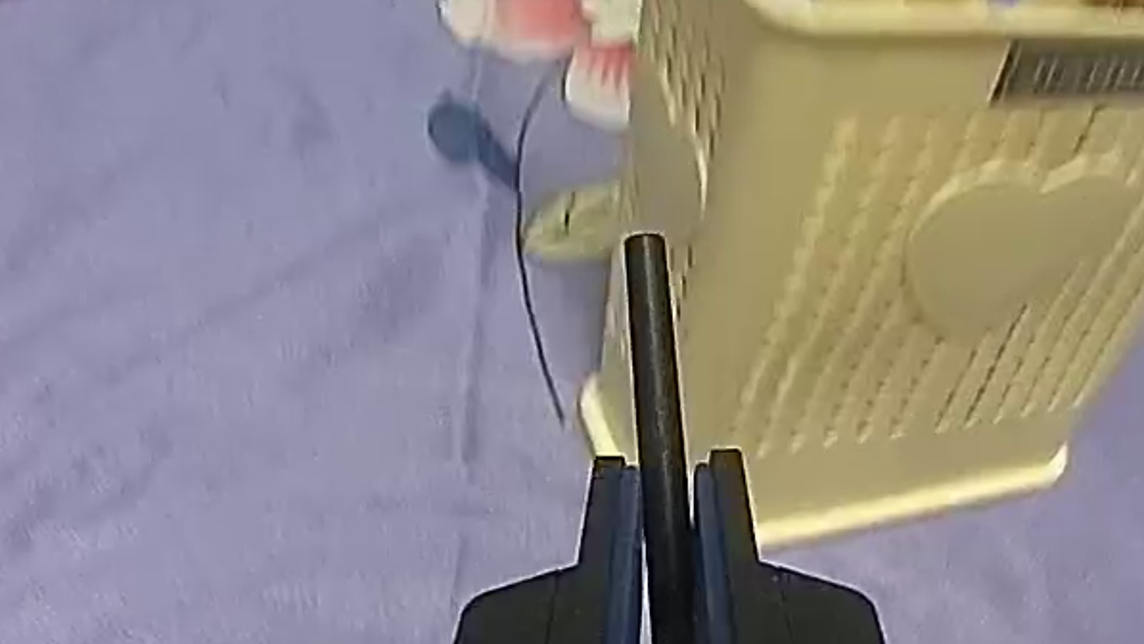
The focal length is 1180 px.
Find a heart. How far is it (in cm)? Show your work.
Location: (1001, 240)
Edges: (913, 295), (1111, 167)
Size in the image = √((1111 - 913)² + (295 - 167)²) = 236 px
True size ≈ 4.9 cm
Depth = focal length × true size / size in the image = 1180 × 4.9 / 236 = 24.5 cm
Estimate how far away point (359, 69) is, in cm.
41.5
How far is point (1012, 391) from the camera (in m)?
0.280
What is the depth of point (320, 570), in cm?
25.6
